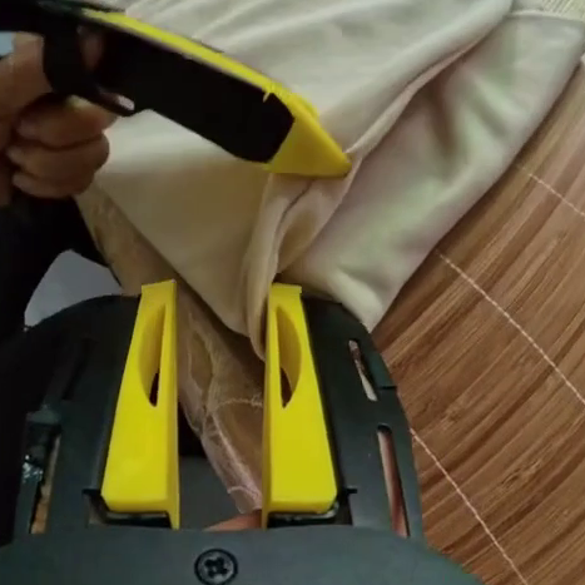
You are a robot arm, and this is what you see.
Input: How far does the point at (526,282) lie from the point of view of this shot in inches? A rough figure will do.
Output: The point at (526,282) lies at roughly 6 in from the camera.
Input: How far does the camera sit from the point at (456,256) in inches? A rough figure will do.
Output: The camera is separated from the point at (456,256) by 7 in.
Input: Along the viewing direction, how far away is the point at (520,163) in inches? A rough figure will do.
Output: The distance from the camera to the point at (520,163) comes out to 7 in.
Input: What's the distance from my viewpoint to the point at (97,469) in inches? A rough figure will do.
Output: From the viewpoint of this photo, the point at (97,469) is 2 in away.
